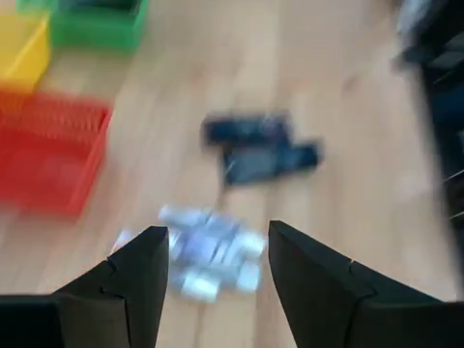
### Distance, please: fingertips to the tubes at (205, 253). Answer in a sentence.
The gap is 16.3 centimetres.

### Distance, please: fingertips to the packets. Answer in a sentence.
The gap is 22.1 centimetres.

